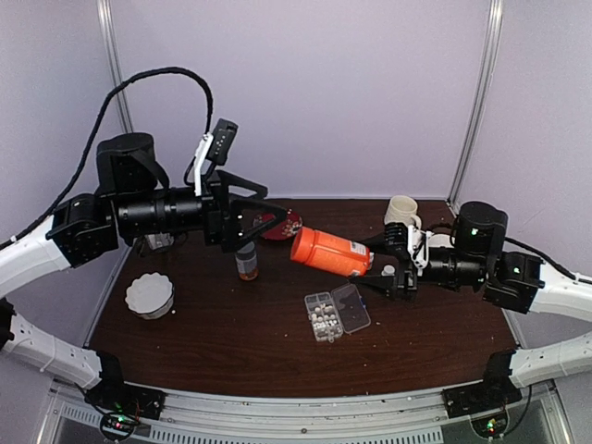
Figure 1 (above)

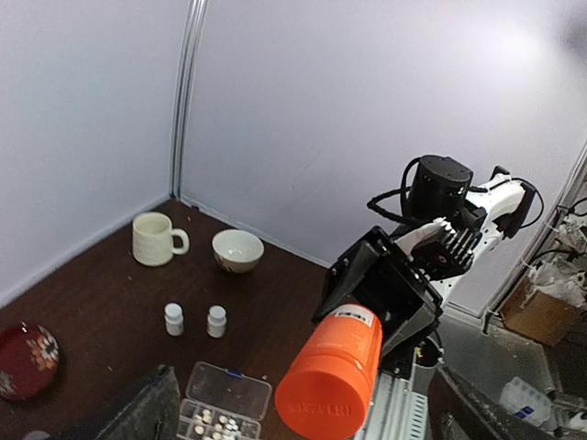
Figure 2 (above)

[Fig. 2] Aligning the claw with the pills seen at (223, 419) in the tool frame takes 125 mm to the left and 349 mm down.
